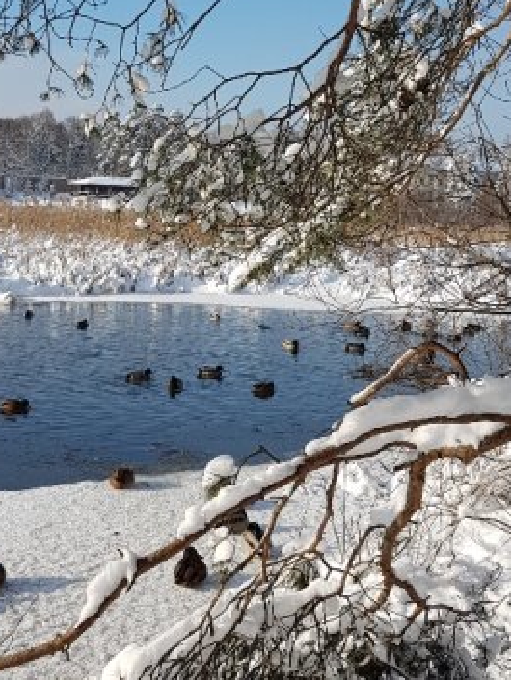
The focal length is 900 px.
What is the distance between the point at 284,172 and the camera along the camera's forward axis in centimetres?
339

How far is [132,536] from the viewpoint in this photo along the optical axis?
689cm

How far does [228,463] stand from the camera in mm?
4519

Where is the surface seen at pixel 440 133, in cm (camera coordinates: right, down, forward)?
(73, -82, 352)

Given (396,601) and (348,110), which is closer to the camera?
(348,110)

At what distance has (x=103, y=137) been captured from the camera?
3.53m

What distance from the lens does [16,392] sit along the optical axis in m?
11.2

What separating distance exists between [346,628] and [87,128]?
2.24 metres

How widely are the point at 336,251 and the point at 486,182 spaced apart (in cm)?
165

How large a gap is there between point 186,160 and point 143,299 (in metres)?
16.7

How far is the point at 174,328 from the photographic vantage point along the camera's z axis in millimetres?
16515

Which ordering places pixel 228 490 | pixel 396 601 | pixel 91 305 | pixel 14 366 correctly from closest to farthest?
pixel 228 490, pixel 396 601, pixel 14 366, pixel 91 305

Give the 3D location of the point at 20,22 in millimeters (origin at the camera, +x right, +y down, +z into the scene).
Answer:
(-823, -1109, 2999)

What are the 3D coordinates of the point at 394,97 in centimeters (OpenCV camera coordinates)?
(53, -92, 336)

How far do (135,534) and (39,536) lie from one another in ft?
2.32

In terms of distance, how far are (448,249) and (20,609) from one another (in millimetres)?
3436

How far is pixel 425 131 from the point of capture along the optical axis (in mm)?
3501

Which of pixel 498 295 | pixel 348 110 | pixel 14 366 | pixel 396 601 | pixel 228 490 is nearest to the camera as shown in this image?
pixel 228 490

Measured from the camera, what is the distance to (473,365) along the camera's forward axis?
11581 millimetres

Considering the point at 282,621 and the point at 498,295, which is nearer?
the point at 282,621

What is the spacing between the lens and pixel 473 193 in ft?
17.4

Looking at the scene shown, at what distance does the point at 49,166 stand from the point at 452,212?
2709 inches
